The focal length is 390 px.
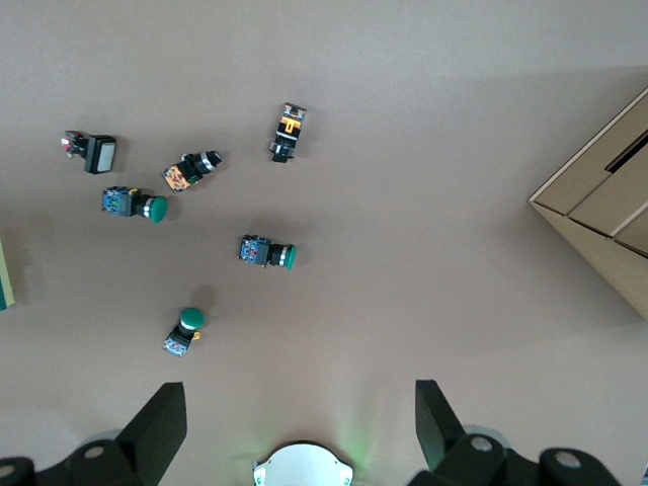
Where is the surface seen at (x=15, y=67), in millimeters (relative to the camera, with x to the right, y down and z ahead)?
(-401, -229, 502)

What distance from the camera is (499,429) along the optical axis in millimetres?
724

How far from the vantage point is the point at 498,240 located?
592mm

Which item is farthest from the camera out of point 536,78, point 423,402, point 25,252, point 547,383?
point 547,383

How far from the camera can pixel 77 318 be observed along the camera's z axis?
634mm

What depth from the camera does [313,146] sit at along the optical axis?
541mm

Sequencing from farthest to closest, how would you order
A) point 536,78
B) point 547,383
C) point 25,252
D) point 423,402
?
point 547,383 → point 25,252 → point 536,78 → point 423,402

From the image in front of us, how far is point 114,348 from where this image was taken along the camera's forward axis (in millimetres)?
656

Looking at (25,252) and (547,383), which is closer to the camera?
(25,252)

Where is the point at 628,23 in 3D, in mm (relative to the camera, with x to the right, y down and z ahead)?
(379, -278, 490)

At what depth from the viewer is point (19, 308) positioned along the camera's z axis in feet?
2.055

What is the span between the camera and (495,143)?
541 millimetres

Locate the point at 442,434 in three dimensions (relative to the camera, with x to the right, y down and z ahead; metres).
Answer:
(0.034, 0.056, 0.114)

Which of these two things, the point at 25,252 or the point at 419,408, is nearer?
the point at 419,408

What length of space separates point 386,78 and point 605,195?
0.986 feet

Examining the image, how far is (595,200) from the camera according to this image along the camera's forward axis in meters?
0.460

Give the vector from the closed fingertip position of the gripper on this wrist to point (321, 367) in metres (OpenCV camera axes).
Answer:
(0.002, 0.150, 0.508)

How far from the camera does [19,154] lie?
0.540m

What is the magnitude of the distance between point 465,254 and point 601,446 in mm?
503

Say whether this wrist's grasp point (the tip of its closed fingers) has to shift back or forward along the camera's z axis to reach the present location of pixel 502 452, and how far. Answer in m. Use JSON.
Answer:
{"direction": "back", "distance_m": 0.063}

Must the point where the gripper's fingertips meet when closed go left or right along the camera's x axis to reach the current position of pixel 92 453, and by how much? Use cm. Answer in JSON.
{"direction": "left", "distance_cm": 5.1}

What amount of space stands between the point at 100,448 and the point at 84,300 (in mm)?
612

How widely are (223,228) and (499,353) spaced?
1.649 feet

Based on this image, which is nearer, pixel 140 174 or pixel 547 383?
pixel 140 174

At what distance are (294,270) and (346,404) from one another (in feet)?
0.909

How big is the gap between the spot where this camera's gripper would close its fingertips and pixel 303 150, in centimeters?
42.4

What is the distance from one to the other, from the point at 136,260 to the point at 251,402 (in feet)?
1.042
